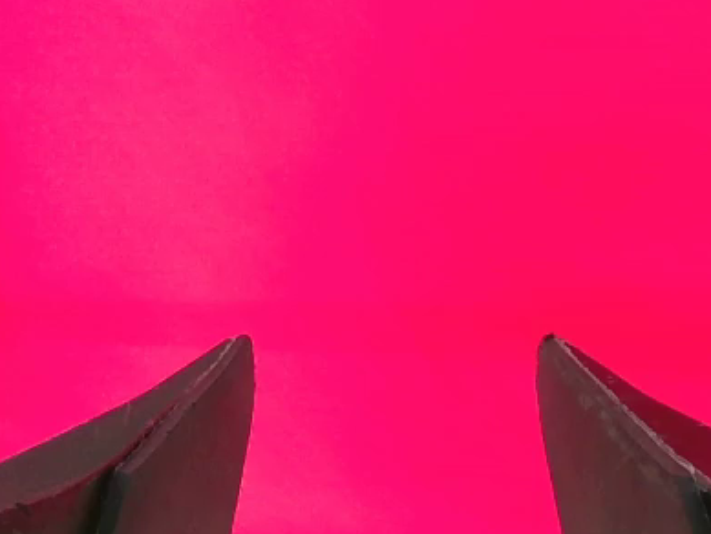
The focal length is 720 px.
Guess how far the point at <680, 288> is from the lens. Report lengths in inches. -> 8.4 inches
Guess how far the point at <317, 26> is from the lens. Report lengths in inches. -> 9.8 inches
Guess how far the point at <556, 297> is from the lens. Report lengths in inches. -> 9.1 inches
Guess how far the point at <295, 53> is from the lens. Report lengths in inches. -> 10.0 inches
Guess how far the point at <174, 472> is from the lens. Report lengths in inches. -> 3.9 inches
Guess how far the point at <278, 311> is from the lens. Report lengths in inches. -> 10.9 inches
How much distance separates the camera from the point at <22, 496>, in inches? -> 2.9 inches
